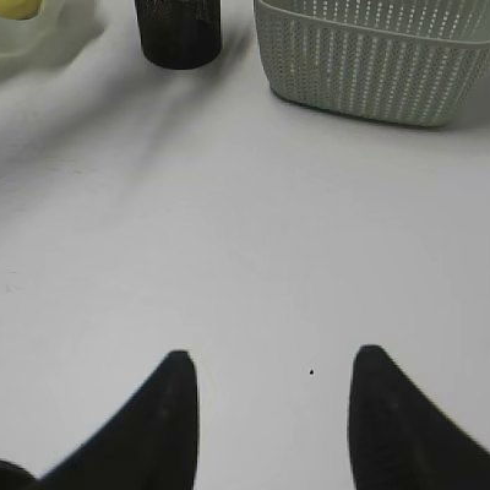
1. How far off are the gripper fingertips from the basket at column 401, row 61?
0.389 meters, roughly.
